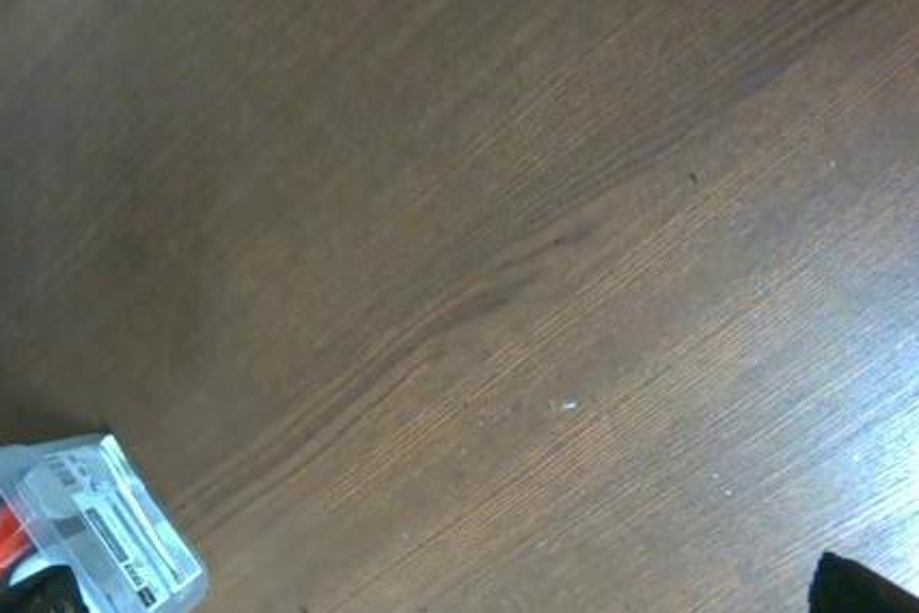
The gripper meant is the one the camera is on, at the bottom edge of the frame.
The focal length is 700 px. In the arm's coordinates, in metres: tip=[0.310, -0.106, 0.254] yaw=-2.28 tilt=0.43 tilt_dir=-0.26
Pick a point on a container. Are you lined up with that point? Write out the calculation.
Container: pixel (70, 488)
Where the gripper would land: (523, 395)
Offset right in the image ≈ -0.216 m
Offset up in the image ≈ -0.047 m
Image right, in the arm's axes = (cos(yaw), sin(yaw)) = (cos(-2.28), sin(-2.28)) = (-0.651, -0.759)
Image up, in the arm's axes = (-sin(yaw), cos(yaw)) = (0.759, -0.651)
Move = offset right * image right + offset up * image up = -0.216 * (-0.651, -0.759) + (-0.047) * (0.759, -0.651) = (0.105, 0.195) m
Target = tip + move = (0.310, -0.106) + (0.105, 0.195) = (0.415, 0.089) m
Length of the move = sqrt(0.105^2 + 0.195^2) = 0.221 m
Lined up (within 0.02 m)? 0.221 >= 0.02, so no
